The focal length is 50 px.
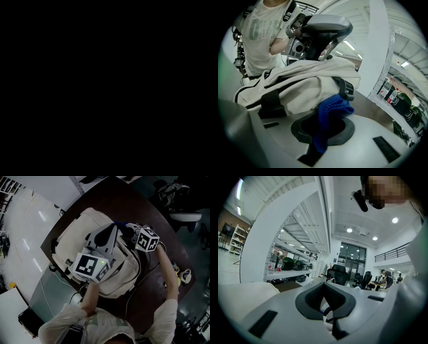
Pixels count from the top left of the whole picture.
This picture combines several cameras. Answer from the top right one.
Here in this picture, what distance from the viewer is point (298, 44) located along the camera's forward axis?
8.7 centimetres

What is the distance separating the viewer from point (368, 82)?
39.3 cm

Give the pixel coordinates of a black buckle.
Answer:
(347,88)

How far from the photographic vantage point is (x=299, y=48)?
9.5 centimetres

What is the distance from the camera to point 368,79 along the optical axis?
1.270ft

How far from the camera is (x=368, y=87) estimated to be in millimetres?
398

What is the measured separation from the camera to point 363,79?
42.6 centimetres

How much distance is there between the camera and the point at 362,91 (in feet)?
1.474

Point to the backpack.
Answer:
[303,85]

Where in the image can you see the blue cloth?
(330,111)

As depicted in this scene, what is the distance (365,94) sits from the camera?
0.425m

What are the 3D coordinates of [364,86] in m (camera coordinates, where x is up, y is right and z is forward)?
(-0.022, 0.410, 0.429)
